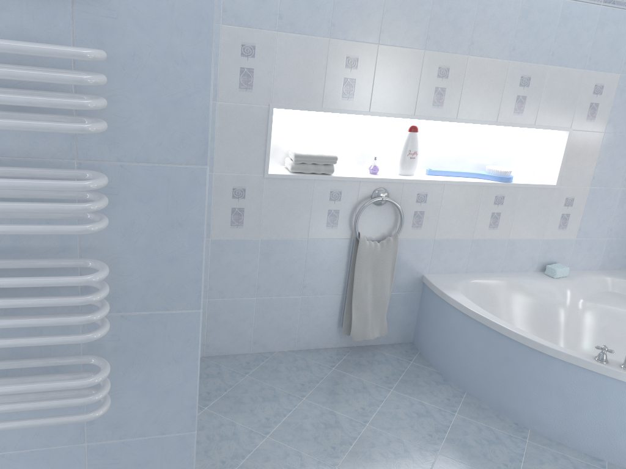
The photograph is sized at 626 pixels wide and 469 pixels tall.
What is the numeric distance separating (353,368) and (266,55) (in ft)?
5.48

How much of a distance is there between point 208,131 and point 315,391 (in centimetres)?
189

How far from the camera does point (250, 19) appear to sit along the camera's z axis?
94.9 inches

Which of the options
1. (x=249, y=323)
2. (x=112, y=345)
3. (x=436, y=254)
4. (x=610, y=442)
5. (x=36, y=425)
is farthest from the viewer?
(x=436, y=254)

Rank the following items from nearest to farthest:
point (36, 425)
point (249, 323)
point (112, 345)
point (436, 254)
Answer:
point (36, 425), point (112, 345), point (249, 323), point (436, 254)

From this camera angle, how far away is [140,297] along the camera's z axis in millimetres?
1179

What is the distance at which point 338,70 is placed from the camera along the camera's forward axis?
8.55ft

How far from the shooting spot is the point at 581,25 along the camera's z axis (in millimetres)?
2921

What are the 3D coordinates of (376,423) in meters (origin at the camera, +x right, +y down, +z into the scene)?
(0.30, 0.88, 2.51)

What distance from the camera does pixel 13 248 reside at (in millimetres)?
1068

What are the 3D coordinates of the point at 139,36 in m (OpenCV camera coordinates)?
(-0.32, -0.37, 1.01)

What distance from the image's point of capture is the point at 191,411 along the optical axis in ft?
4.31

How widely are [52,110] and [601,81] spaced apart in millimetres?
3035

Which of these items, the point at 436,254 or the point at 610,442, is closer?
the point at 610,442

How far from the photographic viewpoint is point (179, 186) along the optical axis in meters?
1.13

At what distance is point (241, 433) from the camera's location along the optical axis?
7.69ft

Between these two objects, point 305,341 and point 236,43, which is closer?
point 236,43

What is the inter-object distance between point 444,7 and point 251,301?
5.82 feet

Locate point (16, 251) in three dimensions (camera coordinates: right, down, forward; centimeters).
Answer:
(-59, 3, 107)

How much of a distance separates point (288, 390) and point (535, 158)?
6.74ft

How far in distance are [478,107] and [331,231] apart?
3.37 ft

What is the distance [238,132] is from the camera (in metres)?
2.56

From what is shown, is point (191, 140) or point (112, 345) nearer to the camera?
point (191, 140)
